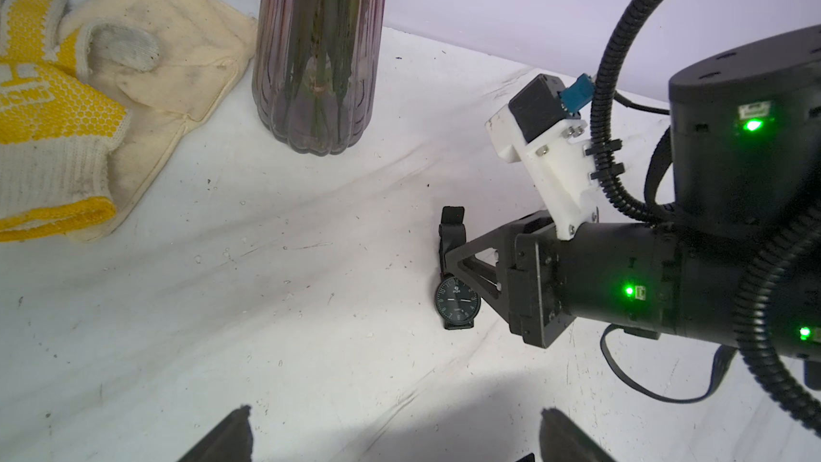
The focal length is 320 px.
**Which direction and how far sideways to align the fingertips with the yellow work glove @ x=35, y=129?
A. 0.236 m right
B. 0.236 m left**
B. 0.236 m left

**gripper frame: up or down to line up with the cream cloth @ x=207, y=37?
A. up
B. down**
A. up

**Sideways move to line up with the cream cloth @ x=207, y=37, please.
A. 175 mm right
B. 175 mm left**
B. 175 mm left

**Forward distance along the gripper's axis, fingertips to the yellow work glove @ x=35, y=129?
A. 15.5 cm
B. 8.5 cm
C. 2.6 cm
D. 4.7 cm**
A. 15.5 cm

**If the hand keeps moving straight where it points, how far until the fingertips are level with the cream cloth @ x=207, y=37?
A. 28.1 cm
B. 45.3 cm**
A. 28.1 cm

